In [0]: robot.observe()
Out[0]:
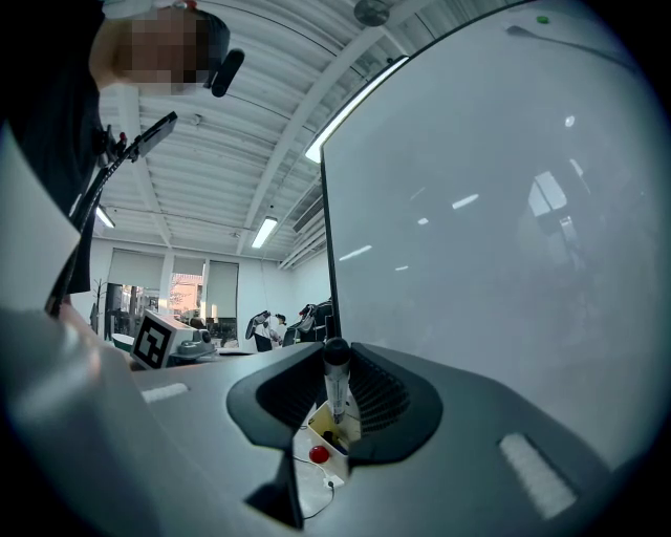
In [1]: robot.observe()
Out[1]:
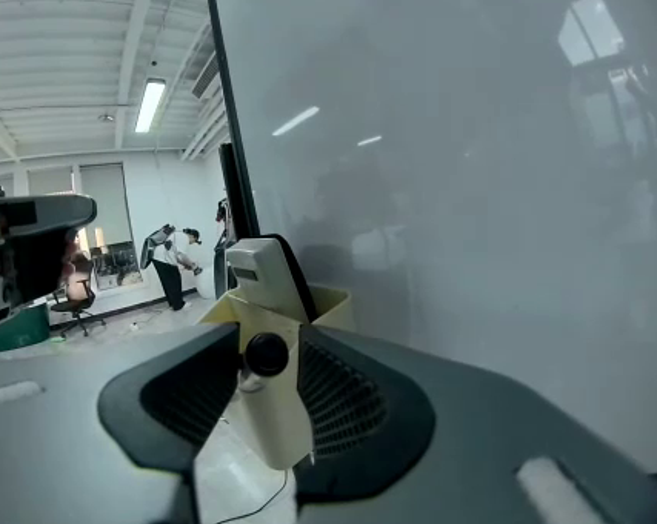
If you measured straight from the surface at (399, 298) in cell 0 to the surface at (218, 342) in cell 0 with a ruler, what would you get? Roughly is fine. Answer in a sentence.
The segment joining the surface at (399, 298) in cell 0 and the surface at (218, 342) in cell 0 has a length of 15 ft.

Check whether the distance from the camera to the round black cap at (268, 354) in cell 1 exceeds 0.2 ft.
yep

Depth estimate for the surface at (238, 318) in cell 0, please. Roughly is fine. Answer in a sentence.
The surface at (238, 318) in cell 0 is at a depth of 11 ft.

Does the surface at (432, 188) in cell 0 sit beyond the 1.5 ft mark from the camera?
nope

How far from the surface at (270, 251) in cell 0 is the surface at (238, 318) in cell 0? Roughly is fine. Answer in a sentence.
The surface at (270, 251) in cell 0 lies at a distance from the surface at (238, 318) in cell 0 of about 6 ft.

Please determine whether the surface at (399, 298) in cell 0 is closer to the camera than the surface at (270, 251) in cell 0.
yep

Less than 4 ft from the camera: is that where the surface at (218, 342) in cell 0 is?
nope

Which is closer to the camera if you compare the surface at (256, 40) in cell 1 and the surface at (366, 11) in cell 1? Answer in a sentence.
Between the surface at (256, 40) in cell 1 and the surface at (366, 11) in cell 1, the lens is nearest to the surface at (366, 11) in cell 1.

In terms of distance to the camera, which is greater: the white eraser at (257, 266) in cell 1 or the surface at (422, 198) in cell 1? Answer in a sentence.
Between the surface at (422, 198) in cell 1 and the white eraser at (257, 266) in cell 1, the one that lies farther from the camera is the white eraser at (257, 266) in cell 1.

